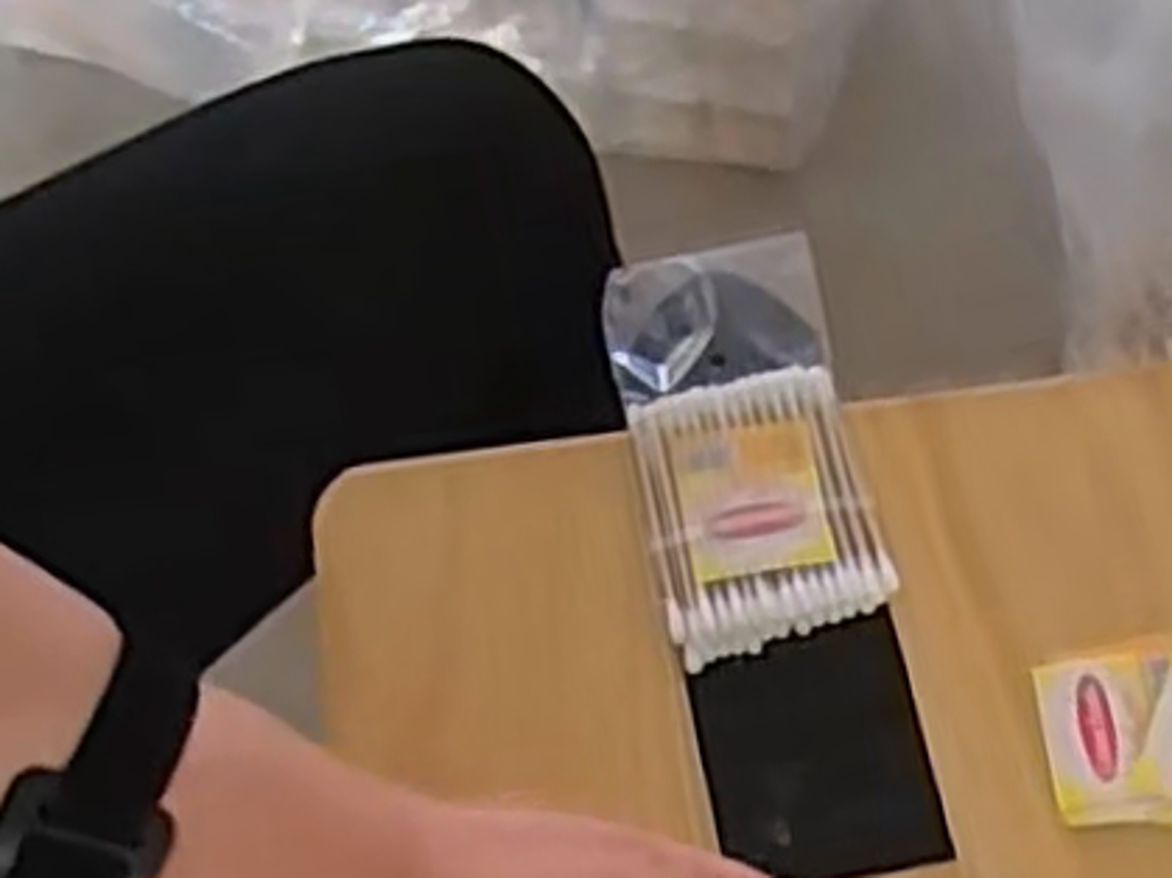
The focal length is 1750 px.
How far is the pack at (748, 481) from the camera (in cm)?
51.4
